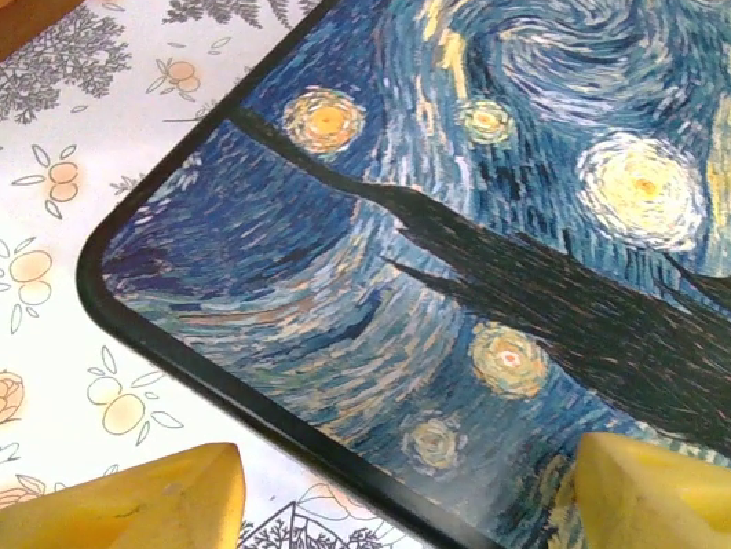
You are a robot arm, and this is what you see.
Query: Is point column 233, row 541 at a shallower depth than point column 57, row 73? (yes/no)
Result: yes
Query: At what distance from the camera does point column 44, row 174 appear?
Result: It's 200 mm away.
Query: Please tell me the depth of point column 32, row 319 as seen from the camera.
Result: Point column 32, row 319 sits about 180 mm away.
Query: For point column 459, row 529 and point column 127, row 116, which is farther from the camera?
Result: Point column 127, row 116 sits farther back.
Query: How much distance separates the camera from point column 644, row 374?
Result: Estimated at 100 mm.
